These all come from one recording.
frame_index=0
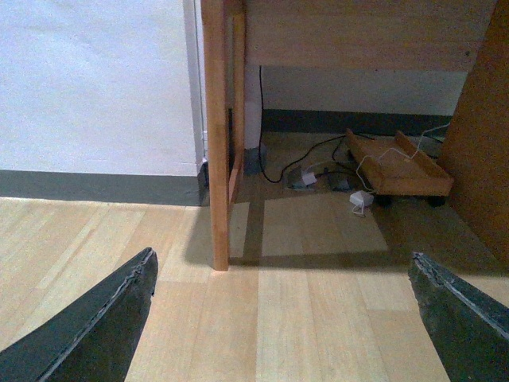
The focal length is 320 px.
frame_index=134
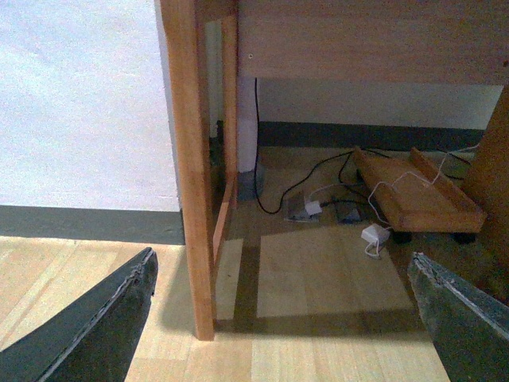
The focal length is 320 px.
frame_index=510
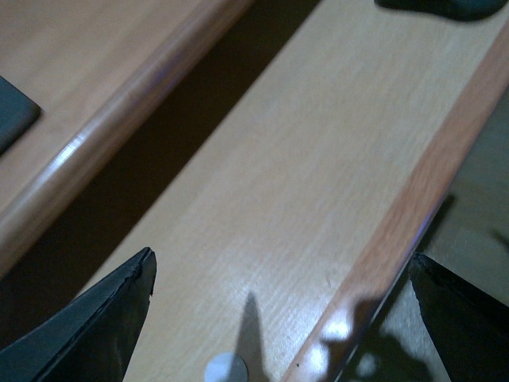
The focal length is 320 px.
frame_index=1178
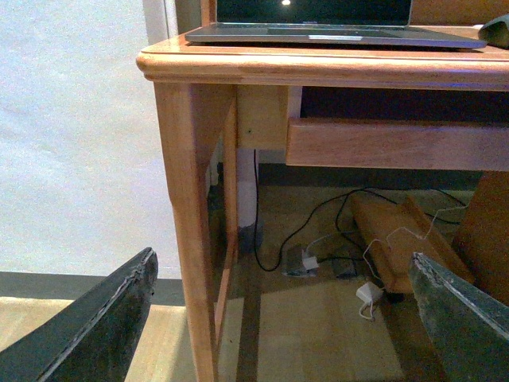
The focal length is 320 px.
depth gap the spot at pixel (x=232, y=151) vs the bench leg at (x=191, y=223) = 455mm
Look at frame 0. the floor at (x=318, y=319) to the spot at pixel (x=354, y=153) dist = 819mm
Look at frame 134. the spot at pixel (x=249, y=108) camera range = 918mm
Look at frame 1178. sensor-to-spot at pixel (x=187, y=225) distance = 409mm
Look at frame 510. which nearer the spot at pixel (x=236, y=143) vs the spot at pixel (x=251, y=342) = the spot at pixel (x=251, y=342)
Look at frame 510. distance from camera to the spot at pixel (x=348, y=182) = 208mm
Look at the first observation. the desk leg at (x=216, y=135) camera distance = 625mm
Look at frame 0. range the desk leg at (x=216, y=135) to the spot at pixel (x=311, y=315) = 431mm
